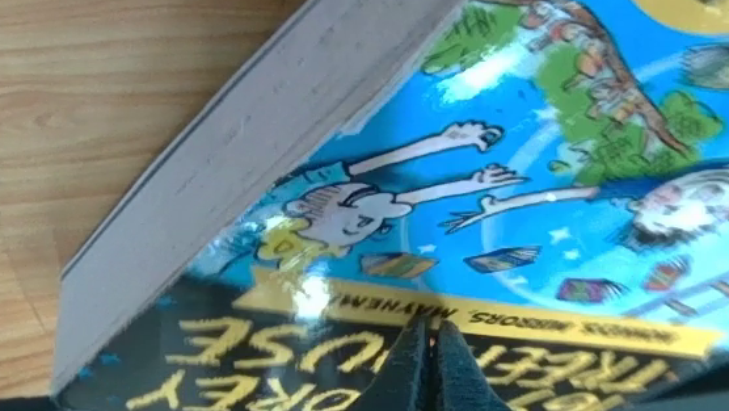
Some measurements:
- Could you tell me how far apart the point at (34, 254) and the point at (544, 47) really are? Round it.
- 4 inches
- depth check: the point at (544, 47) vs the point at (34, 254), which is farther
- the point at (34, 254)
- depth check: the point at (262, 62) vs the point at (624, 104), which is farther
- the point at (262, 62)
- Quick one: the point at (130, 293) nearer the lens than the point at (682, 160)?
- no
- Depth of the point at (139, 172) from the viewer? Round it.
- 6 inches
- What's the distance between the point at (262, 62) and the point at (624, 104)? Round it.
- 2 inches
